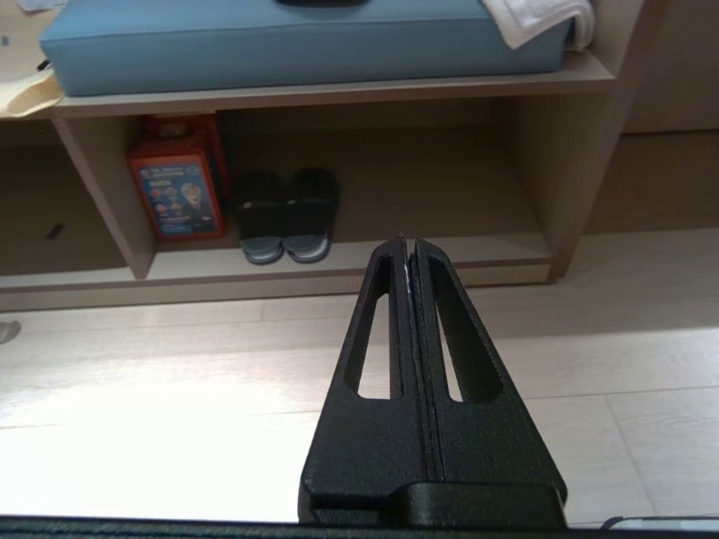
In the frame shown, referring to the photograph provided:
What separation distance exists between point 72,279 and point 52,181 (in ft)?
1.193

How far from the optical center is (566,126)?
0.842 meters

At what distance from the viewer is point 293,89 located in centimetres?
69.1

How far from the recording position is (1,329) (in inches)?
37.25

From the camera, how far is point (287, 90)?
68.8 cm

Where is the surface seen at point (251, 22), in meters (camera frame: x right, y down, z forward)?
(-0.142, -0.324, 0.641)

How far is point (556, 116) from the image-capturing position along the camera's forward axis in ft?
2.890

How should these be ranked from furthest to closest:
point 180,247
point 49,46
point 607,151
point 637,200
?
point 637,200, point 180,247, point 607,151, point 49,46

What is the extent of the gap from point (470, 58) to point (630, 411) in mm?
616

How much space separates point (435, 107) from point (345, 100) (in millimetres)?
593

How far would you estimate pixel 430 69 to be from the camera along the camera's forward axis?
68.6 cm

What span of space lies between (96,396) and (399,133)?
89.3 centimetres

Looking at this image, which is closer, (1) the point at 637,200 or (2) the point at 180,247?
(2) the point at 180,247

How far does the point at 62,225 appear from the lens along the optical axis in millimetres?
1041

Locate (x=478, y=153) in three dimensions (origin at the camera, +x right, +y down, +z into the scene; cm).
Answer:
(28.9, -28.0, 117.3)

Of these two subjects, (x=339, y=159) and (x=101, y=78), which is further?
(x=339, y=159)

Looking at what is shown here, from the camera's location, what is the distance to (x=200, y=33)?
2.104ft

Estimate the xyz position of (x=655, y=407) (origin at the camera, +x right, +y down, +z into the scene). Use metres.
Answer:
(0.492, 0.229, 0.793)

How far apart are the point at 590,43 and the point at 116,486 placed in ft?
3.235

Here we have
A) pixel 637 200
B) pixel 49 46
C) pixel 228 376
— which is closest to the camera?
pixel 49 46

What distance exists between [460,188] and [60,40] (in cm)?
77.3

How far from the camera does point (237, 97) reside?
684mm
